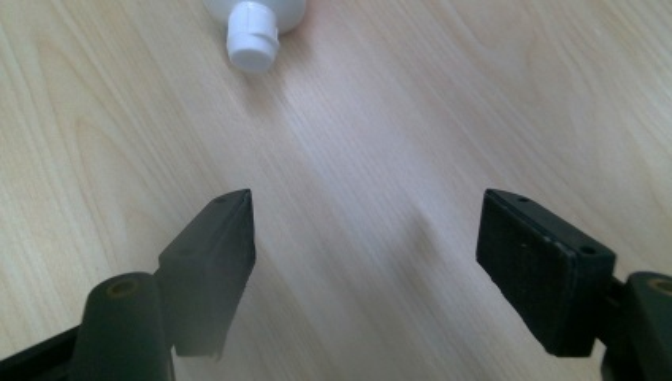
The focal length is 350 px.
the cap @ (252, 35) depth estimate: 128 mm
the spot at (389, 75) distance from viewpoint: 146 mm
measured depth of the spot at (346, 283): 132 mm
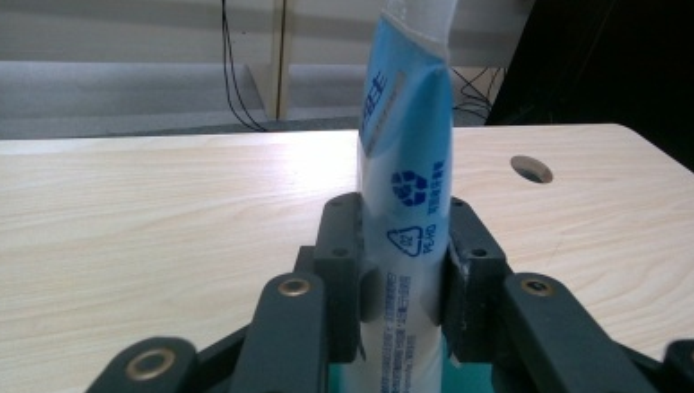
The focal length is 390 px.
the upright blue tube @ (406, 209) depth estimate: 75 mm
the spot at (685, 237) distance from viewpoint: 390 mm
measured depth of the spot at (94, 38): 1189 mm
